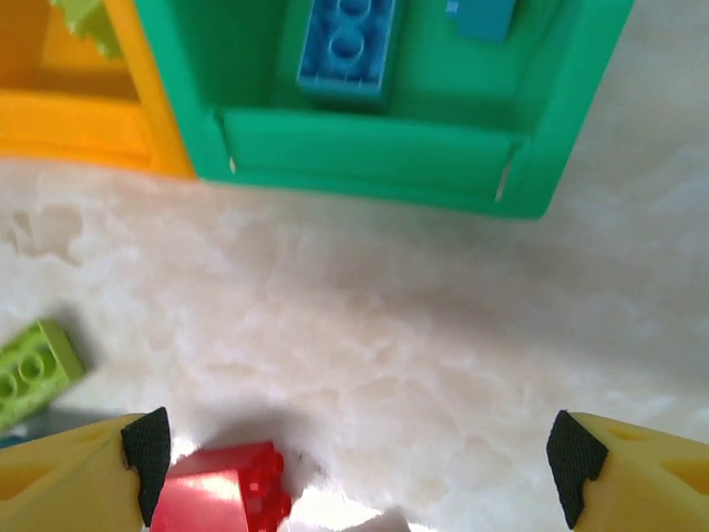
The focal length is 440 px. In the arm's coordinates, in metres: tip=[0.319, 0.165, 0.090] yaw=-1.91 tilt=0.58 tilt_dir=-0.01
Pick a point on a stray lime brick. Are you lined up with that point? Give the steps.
Stray lime brick: at (33, 366)
Where the gripper would land: (398, 379)
Gap right in the image ≈ -0.162 m
Gap up in the image ≈ 0.003 m
Image right, in the arm's axes = (cos(yaw), sin(yaw)) = (cos(-1.91), sin(-1.91)) = (-0.333, -0.943)
Image up, in the arm's axes = (-sin(yaw), cos(yaw)) = (0.943, -0.333)
Move = gap right * image right + gap up * image up = -0.162 * (-0.333, -0.943) + 0.003 * (0.943, -0.333) = (0.057, 0.152) m
Target = tip + move = (0.319, 0.165) + (0.057, 0.152) = (0.376, 0.317) m
Length of the move = sqrt(0.057^2 + 0.152^2) = 0.162 m
Lined up (within 0.02 m)? 0.162 >= 0.02, so no
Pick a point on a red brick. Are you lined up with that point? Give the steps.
Red brick: at (222, 493)
Where the gripper would land: (398, 379)
Gap right in the image ≈ -0.058 m
Gap up in the image ≈ -0.036 m
Image right, in the arm's axes = (cos(yaw), sin(yaw)) = (cos(-1.91), sin(-1.91)) = (-0.333, -0.943)
Image up, in the arm's axes = (-sin(yaw), cos(yaw)) = (0.943, -0.333)
Move = gap right * image right + gap up * image up = -0.058 * (-0.333, -0.943) + (-0.036) * (0.943, -0.333) = (-0.015, 0.067) m
Target = tip + move = (0.319, 0.165) + (-0.015, 0.067) = (0.304, 0.232) m
Length of the move = sqrt((-0.015)^2 + 0.067^2) = 0.069 m
Lined up (within 0.02 m)? 0.069 >= 0.02, so no
